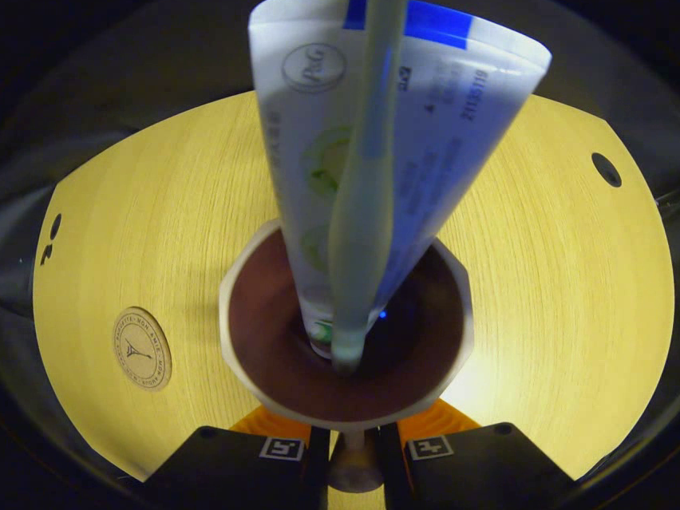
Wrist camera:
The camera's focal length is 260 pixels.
In this image, the depth of the round coaster at x=142, y=349 is roughly 0.164 meters.
Looking through the camera, point x=444, y=441 is about 0.059 meters away.
The Euclidean distance from point x=159, y=216 to the round coaster at x=142, y=349 measures 0.140 meters.
The camera sees point x=550, y=192 at a depth of 0.169 meters.
Checking point x=563, y=267 against point x=159, y=216, the one with less depth is point x=563, y=267.
From the lens, point x=544, y=205 is about 0.166 meters away.
From where the picture was taken, point x=226, y=426 is about 0.143 meters away.
